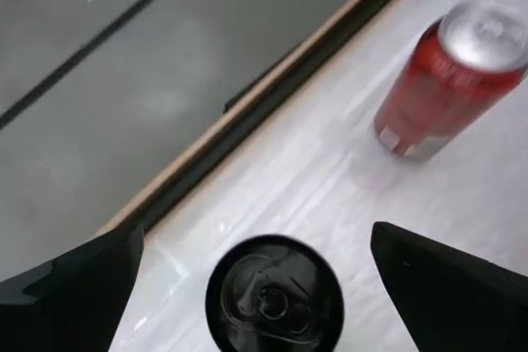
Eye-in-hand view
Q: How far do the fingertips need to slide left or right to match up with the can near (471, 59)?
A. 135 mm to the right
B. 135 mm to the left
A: A
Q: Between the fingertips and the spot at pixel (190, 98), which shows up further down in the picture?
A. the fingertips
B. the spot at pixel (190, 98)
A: A
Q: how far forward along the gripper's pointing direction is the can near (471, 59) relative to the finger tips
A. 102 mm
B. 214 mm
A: A
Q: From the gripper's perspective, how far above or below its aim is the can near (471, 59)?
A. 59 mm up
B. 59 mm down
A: A
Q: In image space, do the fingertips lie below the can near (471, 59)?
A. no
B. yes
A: B
